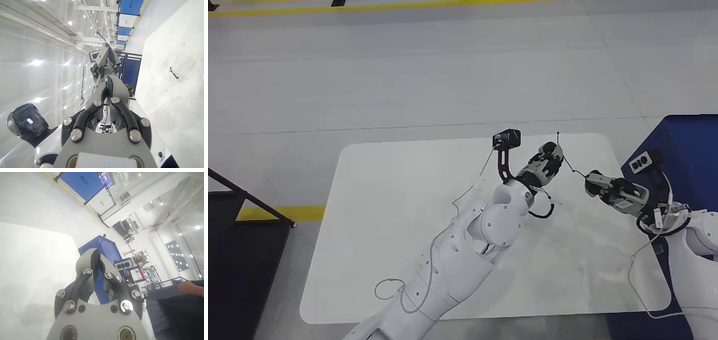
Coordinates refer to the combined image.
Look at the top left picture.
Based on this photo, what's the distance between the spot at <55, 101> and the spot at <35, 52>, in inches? ~96.0in.
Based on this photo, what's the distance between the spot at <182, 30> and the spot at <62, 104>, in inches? ~210.4in.
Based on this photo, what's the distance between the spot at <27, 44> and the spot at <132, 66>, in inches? ~135.8in.
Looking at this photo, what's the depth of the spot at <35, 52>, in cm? ~281.6cm.
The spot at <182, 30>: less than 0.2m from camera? No.
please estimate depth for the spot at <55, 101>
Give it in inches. ~164.3in.
